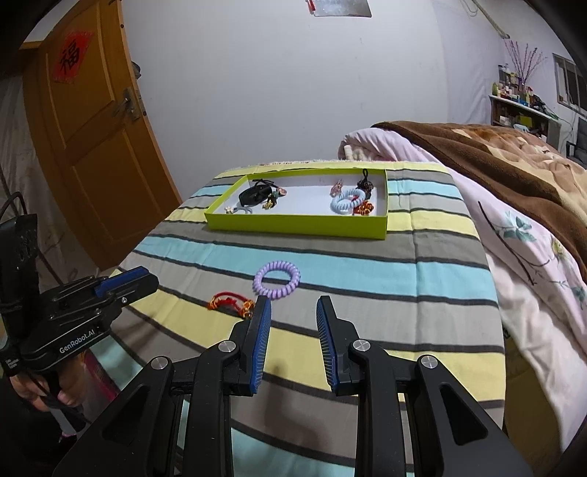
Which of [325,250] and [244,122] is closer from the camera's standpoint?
[325,250]

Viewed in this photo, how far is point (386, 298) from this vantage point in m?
0.20

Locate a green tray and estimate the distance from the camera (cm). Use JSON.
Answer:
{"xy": [297, 225], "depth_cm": 29.2}

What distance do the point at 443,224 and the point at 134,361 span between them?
0.42 meters

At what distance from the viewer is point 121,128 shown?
0.76m

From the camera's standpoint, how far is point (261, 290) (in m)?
0.23

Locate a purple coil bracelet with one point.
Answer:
[277,280]

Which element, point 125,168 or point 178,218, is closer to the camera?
point 178,218

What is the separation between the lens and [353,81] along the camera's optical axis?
1082mm

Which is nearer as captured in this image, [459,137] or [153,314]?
[153,314]

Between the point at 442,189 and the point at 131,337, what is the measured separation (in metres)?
0.52

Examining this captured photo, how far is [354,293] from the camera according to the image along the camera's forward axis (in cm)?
21.5

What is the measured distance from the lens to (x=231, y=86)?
102.3 centimetres

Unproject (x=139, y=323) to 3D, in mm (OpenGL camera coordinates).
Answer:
(-200, -100, -233)

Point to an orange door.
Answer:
(92, 147)

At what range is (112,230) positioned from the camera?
1130 mm

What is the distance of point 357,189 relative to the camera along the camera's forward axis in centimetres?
32.9

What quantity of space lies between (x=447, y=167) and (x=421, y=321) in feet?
1.65

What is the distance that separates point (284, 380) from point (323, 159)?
4.643 feet

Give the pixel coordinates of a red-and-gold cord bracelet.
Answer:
(229,302)

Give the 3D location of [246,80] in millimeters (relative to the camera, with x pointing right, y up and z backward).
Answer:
(-262, 949, -1018)
